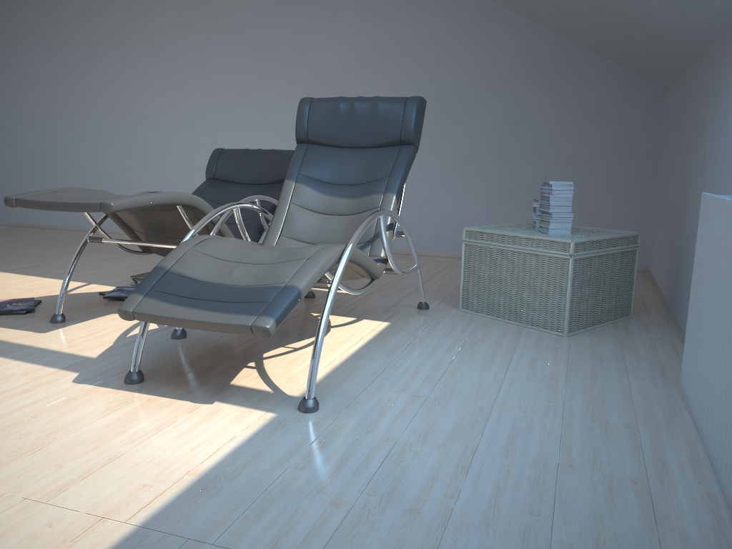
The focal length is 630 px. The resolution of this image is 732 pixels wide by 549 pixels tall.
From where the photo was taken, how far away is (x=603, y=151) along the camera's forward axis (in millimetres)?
5391

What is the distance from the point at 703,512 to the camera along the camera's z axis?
1675mm

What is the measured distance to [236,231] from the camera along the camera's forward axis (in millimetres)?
3983

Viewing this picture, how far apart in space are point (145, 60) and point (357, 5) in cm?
241

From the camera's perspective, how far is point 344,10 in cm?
592

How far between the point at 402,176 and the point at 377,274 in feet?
2.07

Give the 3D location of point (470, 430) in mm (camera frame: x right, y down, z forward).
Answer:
(352, 529, 2148)

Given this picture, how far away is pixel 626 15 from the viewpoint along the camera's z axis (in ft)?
11.7

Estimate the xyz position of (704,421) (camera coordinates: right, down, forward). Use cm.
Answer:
(112, 49, 210)

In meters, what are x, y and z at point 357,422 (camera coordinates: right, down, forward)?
(-0.03, 0.51, 2.20)

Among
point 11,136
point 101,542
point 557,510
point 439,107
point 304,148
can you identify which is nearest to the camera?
point 101,542

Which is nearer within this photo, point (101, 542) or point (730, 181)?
point (101, 542)

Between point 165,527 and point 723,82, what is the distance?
2946 mm

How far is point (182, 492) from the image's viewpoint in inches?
67.5

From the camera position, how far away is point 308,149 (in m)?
3.66

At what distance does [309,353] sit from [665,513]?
5.52 feet

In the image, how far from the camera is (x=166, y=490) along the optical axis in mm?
1720

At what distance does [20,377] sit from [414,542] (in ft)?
6.06

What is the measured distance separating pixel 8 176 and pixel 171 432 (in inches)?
268

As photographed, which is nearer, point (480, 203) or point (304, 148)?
point (304, 148)

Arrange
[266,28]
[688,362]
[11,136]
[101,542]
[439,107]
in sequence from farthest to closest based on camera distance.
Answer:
[11,136] > [266,28] > [439,107] > [688,362] > [101,542]

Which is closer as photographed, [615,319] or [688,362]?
[688,362]

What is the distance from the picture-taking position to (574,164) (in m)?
5.48
